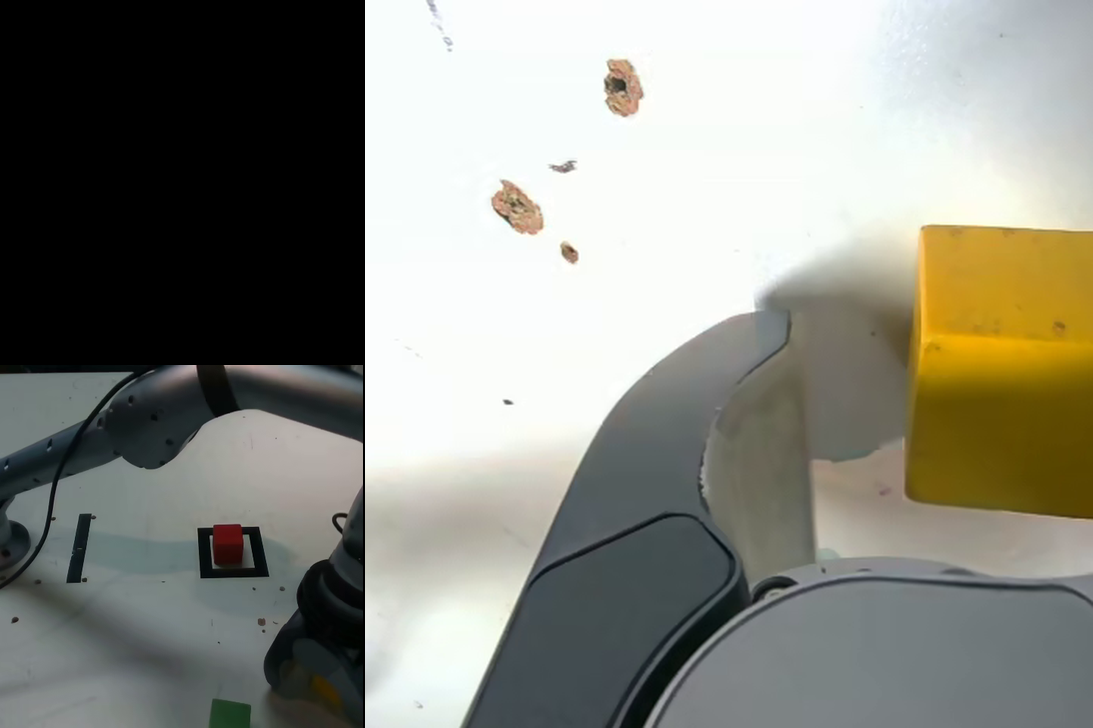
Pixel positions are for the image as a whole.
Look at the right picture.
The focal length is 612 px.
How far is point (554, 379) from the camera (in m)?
0.168
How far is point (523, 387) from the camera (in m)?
0.172
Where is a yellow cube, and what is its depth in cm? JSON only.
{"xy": [1037, 376], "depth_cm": 9.2}
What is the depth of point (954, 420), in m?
0.099
